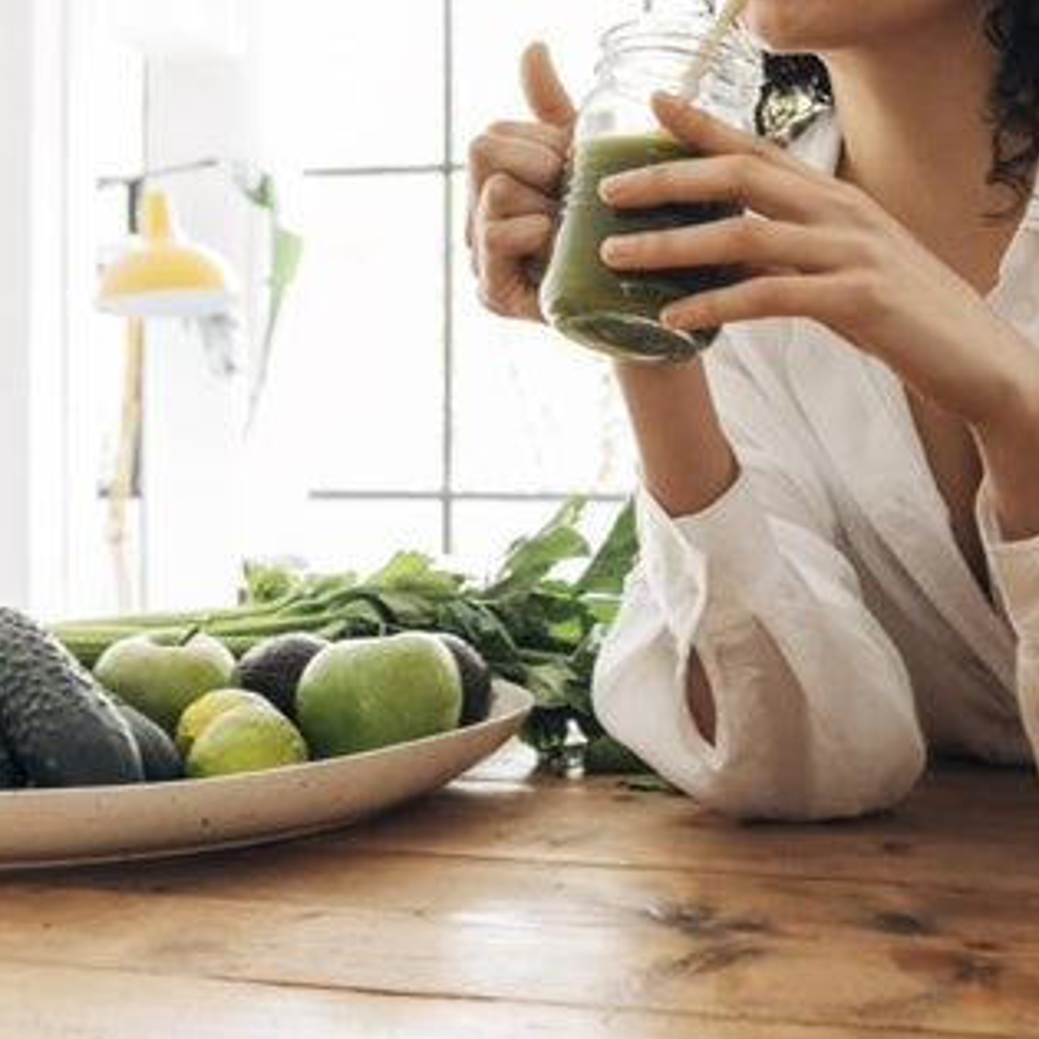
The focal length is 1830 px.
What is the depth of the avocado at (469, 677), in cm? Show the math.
Edges: (450, 633), (476, 724)
Physical span ~ 6.0 cm
Span in the image = sqrt((476 - 450)**2 + (724 - 633)**2) = 95 px
Depth = focal length * physical span / span in the image = 1830 * 6.0 / 95 = 115.6 cm
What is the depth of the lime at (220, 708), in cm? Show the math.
Edges: (175, 737), (280, 711)
Physical span ~ 6.2 cm
Span in the image = sqrt((280 - 175)**2 + (737 - 711)**2) = 108 px
Depth = focal length * physical span / span in the image = 1830 * 6.2 / 108 = 105.1 cm
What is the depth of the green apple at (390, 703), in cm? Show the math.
Edges: (294, 694), (464, 694)
Physical span ~ 10.0 cm
Span in the image = 464 - 294 = 170 px
Depth = focal length * physical span / span in the image = 1830 * 10.0 / 170 = 107.6 cm
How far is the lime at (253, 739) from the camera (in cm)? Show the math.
Edges: (184, 757), (304, 739)
Physical span ~ 6.7 cm
Span in the image = sqrt((304 - 184)**2 + (757 - 739)**2) = 121 px
Depth = focal length * physical span / span in the image = 1830 * 6.7 / 121 = 101.3 cm
